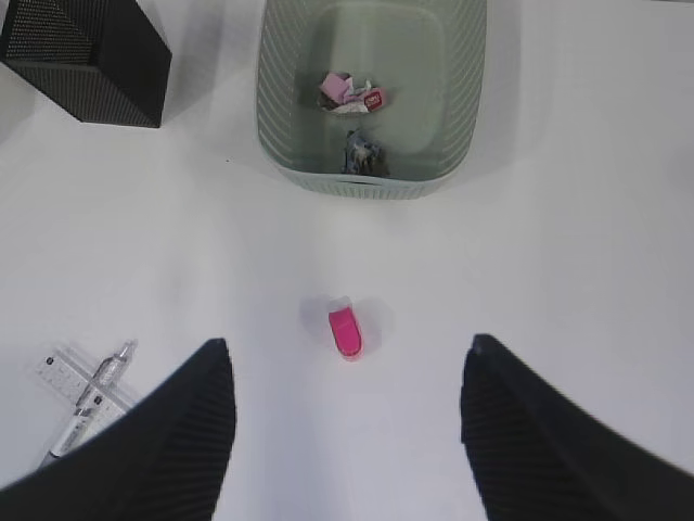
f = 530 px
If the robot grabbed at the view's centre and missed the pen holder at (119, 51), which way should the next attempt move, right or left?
left
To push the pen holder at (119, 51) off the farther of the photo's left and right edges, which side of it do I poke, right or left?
left
